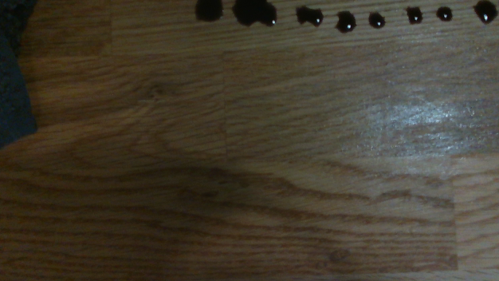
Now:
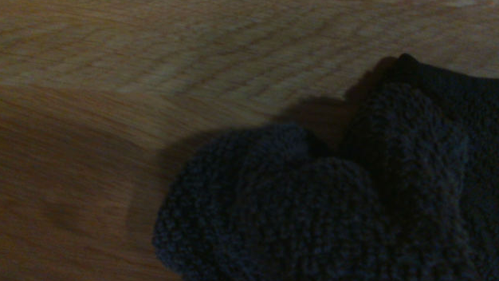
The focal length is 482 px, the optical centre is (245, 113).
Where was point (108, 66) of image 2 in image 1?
out of view
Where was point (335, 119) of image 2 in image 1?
out of view
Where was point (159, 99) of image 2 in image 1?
out of view
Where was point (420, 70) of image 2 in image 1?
out of view
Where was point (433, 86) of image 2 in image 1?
out of view
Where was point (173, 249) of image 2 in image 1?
out of view
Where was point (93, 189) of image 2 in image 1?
out of view
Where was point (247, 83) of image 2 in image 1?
out of view
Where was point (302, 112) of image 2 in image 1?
out of view
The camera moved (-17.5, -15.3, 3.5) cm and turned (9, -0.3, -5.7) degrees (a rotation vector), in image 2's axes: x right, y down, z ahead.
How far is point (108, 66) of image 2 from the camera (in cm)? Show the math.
Match in image 1: out of view, so can't triangulate
Depth ≈ 22.4 cm
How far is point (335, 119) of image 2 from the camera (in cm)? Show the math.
Match in image 1: out of view, so can't triangulate
Depth ≈ 22.1 cm
